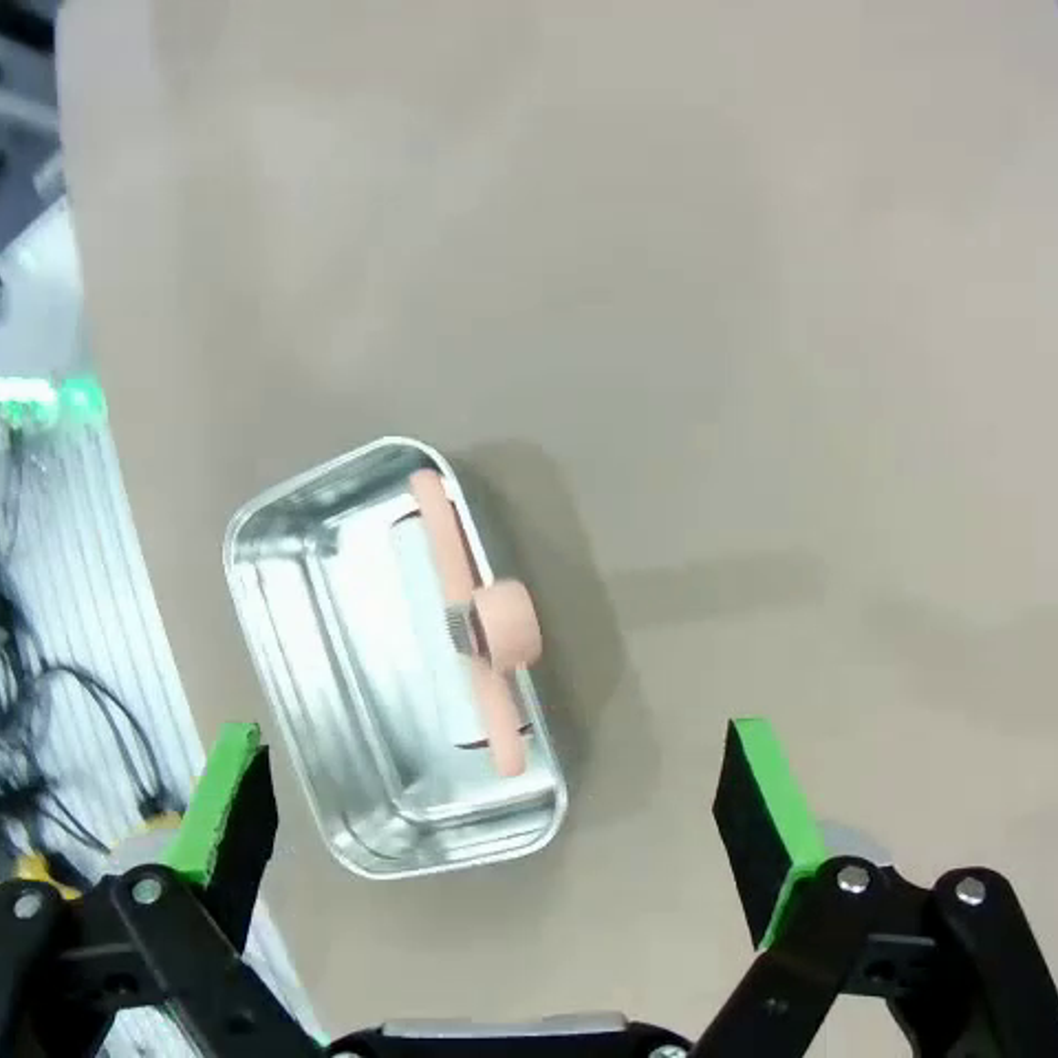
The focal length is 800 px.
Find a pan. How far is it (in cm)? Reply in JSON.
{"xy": [393, 657], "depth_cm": 40.0}
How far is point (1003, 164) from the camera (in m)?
0.279
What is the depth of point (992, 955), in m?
0.073
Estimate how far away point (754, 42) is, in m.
0.315
